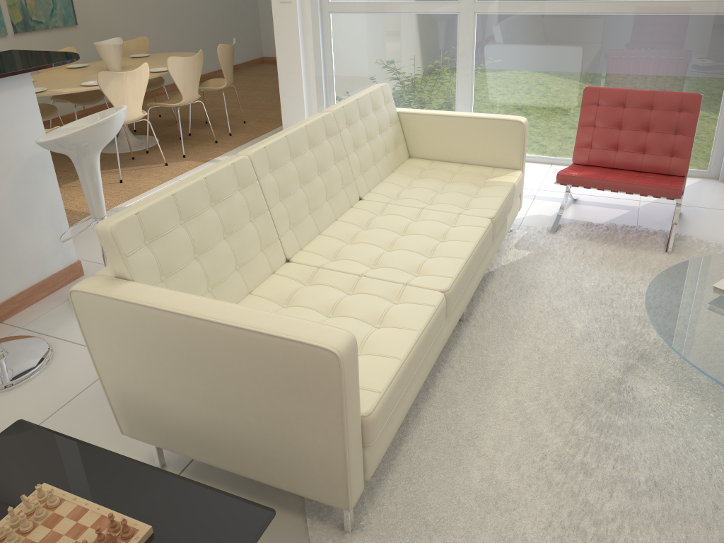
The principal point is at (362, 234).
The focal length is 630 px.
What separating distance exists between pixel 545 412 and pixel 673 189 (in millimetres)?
1753

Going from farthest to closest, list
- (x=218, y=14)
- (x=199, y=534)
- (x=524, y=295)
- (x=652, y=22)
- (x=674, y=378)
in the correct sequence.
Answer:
(x=218, y=14), (x=652, y=22), (x=524, y=295), (x=674, y=378), (x=199, y=534)

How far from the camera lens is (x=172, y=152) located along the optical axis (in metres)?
5.95

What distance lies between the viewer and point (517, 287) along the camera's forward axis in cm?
335

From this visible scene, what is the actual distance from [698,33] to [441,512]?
395 centimetres

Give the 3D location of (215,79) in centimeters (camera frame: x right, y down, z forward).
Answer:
(-157, -165, 668)

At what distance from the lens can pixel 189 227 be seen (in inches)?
89.0

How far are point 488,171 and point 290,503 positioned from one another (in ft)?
7.69

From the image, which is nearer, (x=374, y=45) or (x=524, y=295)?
(x=524, y=295)

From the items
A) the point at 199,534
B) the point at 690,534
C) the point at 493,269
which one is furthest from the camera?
the point at 493,269

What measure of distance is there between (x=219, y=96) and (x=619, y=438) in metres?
7.03

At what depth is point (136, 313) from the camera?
1896mm

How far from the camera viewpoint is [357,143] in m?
3.44

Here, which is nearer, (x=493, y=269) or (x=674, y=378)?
(x=674, y=378)

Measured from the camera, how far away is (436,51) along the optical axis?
5.24 meters

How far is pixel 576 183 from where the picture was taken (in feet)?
12.3

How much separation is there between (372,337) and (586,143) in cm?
259

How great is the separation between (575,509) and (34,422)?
6.79ft

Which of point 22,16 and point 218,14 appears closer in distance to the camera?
point 22,16

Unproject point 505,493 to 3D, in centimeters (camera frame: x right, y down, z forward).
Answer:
(48, 86, 209)

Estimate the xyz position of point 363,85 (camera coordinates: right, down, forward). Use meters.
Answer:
(0.01, -1.34, 5.64)

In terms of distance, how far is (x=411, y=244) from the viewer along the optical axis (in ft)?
9.41

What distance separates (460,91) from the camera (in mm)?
5278
